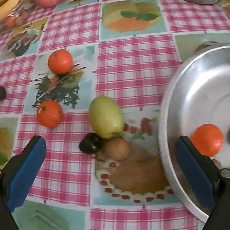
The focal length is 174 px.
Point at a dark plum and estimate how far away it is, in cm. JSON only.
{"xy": [89, 143], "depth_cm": 18.8}
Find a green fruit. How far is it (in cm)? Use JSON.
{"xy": [106, 121], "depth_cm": 18.3}
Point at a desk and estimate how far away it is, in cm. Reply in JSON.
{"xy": [138, 220], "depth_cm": 15.0}
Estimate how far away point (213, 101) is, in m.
0.196
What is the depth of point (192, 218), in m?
0.135
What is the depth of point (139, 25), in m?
0.286
